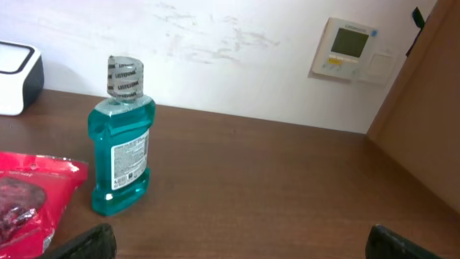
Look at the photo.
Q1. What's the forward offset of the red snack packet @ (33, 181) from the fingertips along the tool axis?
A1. approximately 15.3 cm

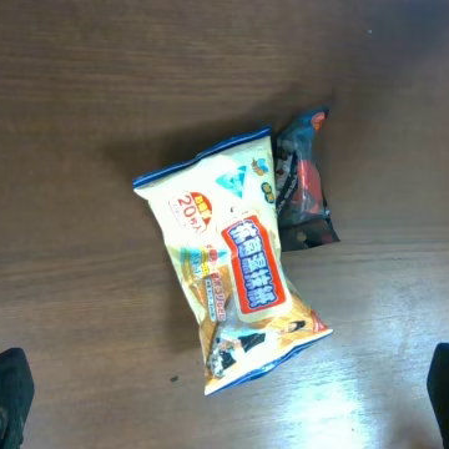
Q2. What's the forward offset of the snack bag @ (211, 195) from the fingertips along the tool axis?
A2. approximately 26.3 cm

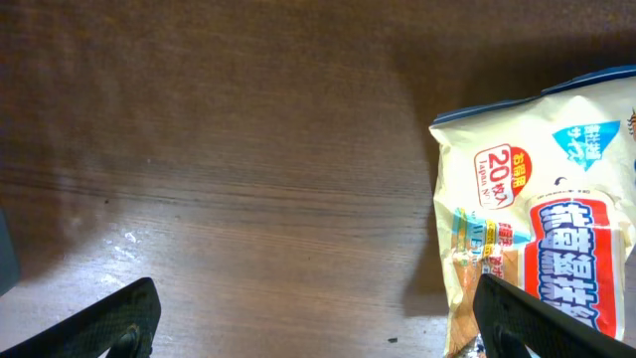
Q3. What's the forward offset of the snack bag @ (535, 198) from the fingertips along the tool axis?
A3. approximately 9.7 cm

